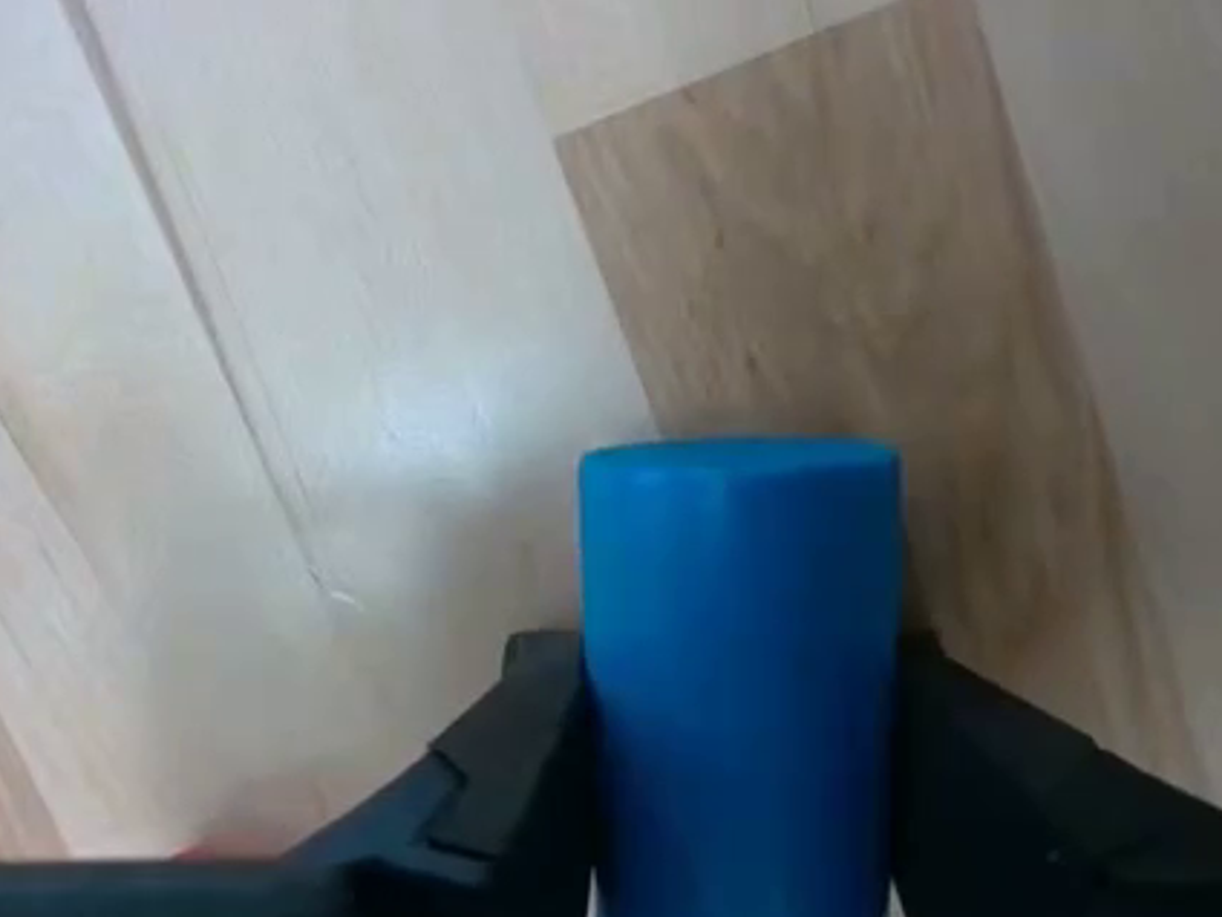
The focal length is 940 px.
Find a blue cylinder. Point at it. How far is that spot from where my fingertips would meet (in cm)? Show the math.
Where the fingertips would meet: at (726, 680), depth ≈ 11.0 cm
Blue cylinder: at (736, 526), depth ≈ 7.7 cm
Forward = object depth - fingertip depth = 7.7 - 11.0 = -3.3 cm
Right of the fingertips ≈ -0.2 cm
Down from the fingertips ≈ -1.8 cm
Straight-line distance = √(forward² + right² + down²) = √((-3.3)² + (-0.2)² + (-1.8)²) = 3.8 cm
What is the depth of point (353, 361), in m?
0.092
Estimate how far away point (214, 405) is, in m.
0.093
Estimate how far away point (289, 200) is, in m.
0.089
